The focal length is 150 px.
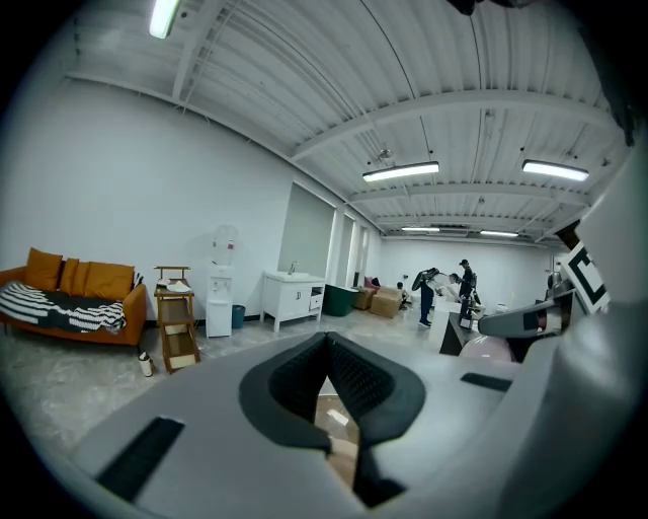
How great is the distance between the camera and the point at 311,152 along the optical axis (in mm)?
1996

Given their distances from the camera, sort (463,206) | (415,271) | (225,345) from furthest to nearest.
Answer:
(415,271) > (463,206) > (225,345)

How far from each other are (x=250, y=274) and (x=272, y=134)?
2128 millimetres

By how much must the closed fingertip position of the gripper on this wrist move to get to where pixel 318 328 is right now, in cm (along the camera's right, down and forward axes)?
(-9.4, 107.1, 218.9)

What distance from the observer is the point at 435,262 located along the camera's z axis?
4314 millimetres

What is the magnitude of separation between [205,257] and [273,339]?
1319 mm

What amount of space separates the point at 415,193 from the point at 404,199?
0.673 meters

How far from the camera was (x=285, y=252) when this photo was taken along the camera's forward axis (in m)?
2.630

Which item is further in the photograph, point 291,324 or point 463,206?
point 463,206

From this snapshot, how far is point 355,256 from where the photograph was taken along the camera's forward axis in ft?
14.865

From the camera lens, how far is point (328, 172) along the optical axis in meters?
2.815

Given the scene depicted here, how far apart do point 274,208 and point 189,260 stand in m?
1.420

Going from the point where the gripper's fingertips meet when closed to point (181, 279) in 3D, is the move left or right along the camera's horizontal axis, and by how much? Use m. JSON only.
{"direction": "left", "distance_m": 1.466}

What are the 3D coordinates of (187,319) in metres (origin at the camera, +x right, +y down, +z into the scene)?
(-1.008, 0.459, 0.870)

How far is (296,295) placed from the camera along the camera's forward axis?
2.177m

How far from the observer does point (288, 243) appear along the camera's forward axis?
2.670 m

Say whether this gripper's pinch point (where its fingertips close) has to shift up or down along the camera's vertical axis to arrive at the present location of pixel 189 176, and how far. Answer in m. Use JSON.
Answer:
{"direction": "up", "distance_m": 1.015}

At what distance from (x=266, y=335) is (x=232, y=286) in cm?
77.7

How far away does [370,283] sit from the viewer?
480.1cm

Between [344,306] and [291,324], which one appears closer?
[291,324]

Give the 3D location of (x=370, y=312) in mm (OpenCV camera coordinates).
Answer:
(1140, 1350, 3580)

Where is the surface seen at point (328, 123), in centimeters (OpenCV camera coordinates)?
(6.2, -176.2, 162.0)

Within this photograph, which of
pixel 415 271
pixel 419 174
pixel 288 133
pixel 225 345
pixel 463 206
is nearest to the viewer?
pixel 225 345

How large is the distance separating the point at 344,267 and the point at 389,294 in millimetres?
1415

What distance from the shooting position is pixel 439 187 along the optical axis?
2.338 m

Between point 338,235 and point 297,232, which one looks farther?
point 338,235

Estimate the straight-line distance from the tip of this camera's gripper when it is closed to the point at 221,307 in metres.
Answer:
1.850
